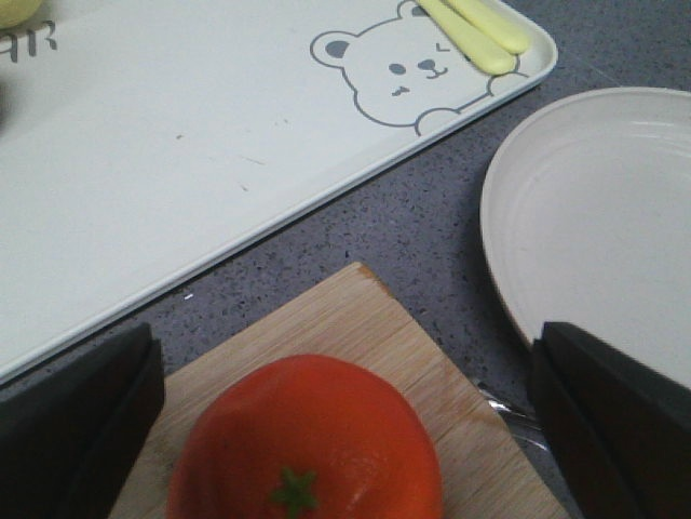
<question>How far into the scene is the spot at (x=339, y=395), counting from the camera?
(a) 13.2 centimetres
(b) 7.4 centimetres</question>
<answer>(a) 13.2 centimetres</answer>
<question>which of the spot at (x=432, y=384) and the spot at (x=593, y=191) does the camera see from farther away
(a) the spot at (x=593, y=191)
(b) the spot at (x=432, y=384)</question>
<answer>(a) the spot at (x=593, y=191)</answer>
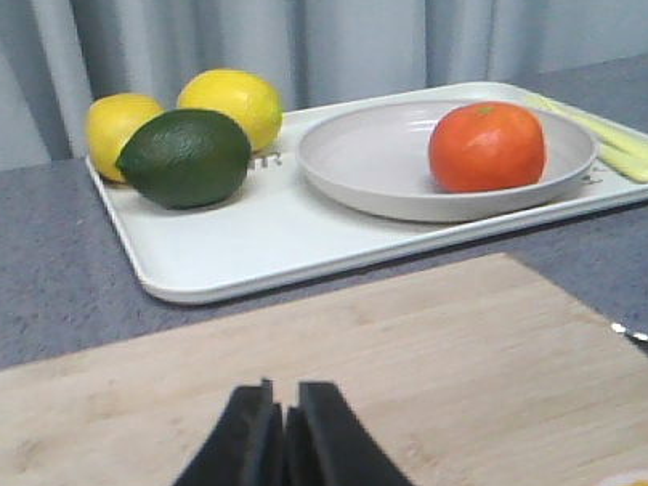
<question>How far into the scene is the spot at (x=29, y=214), counting from the camera?
(a) 52.9 centimetres
(b) 79.8 centimetres</question>
<answer>(a) 52.9 centimetres</answer>
<question>which of the spot at (x=443, y=31) and the spot at (x=498, y=276) does the camera see from farther away
(a) the spot at (x=498, y=276)
(b) the spot at (x=443, y=31)</question>
<answer>(b) the spot at (x=443, y=31)</answer>
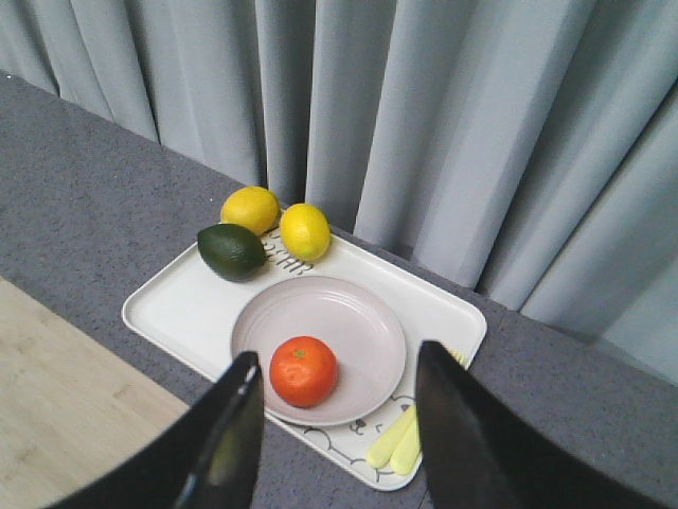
<question>How far into the scene is the spot at (x=273, y=397), counting from the camera?
(a) 55.0 centimetres
(b) 25.1 centimetres</question>
<answer>(a) 55.0 centimetres</answer>
<question>which of the spot at (x=52, y=103) and the spot at (x=468, y=471) does the camera see from farther away
(a) the spot at (x=468, y=471)
(b) the spot at (x=52, y=103)</question>
<answer>(b) the spot at (x=52, y=103)</answer>
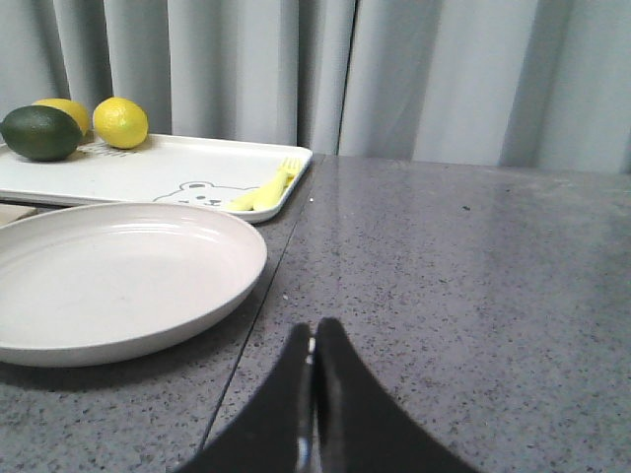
<question>How far into the scene is the spot at (x=481, y=175), counting from the camera?
(a) 93.5 centimetres
(b) 138.6 centimetres
(c) 63.1 centimetres</question>
<answer>(c) 63.1 centimetres</answer>
<question>which of the spot at (x=626, y=100) and the spot at (x=333, y=290) does the camera see from farther away
(a) the spot at (x=626, y=100)
(b) the spot at (x=333, y=290)</question>
<answer>(a) the spot at (x=626, y=100)</answer>
